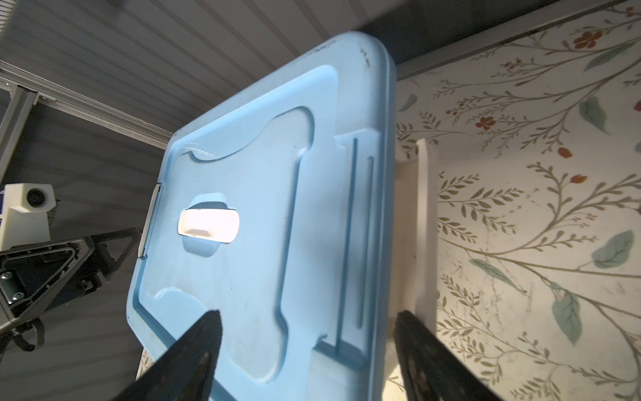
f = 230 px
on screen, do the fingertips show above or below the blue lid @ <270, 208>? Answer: below
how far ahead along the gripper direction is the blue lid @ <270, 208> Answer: around 68 mm
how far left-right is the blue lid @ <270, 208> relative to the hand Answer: 23 mm left
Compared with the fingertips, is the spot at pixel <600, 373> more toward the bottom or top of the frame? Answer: bottom
